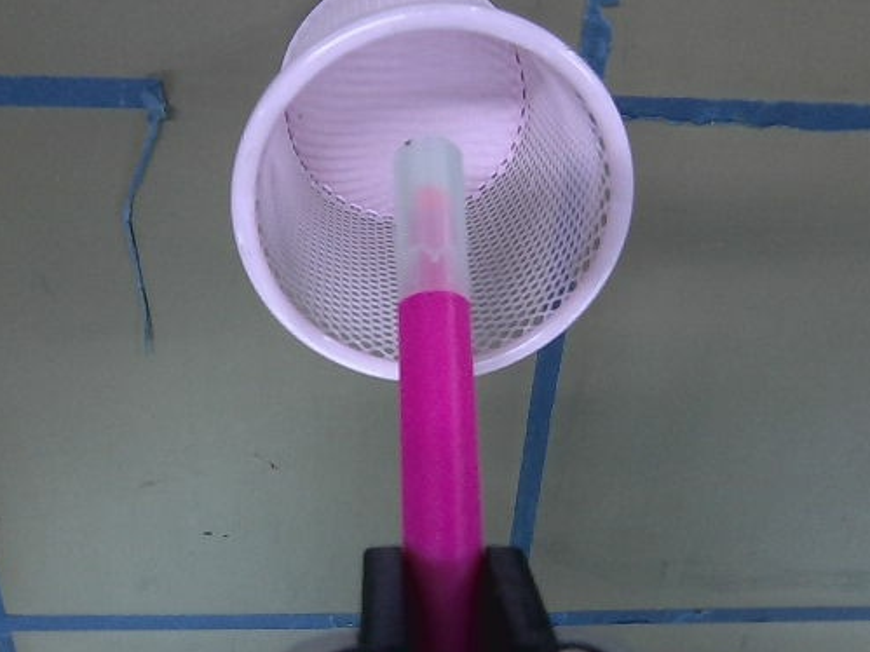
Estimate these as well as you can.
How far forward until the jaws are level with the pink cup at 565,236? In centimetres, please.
5.9 centimetres or so.
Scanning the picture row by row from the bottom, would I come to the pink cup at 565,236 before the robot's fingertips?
No.
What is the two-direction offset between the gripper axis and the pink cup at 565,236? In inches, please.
It's 1.4 inches to the right and 2.8 inches up.
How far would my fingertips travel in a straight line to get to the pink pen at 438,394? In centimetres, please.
I'd put it at 4.0 centimetres.
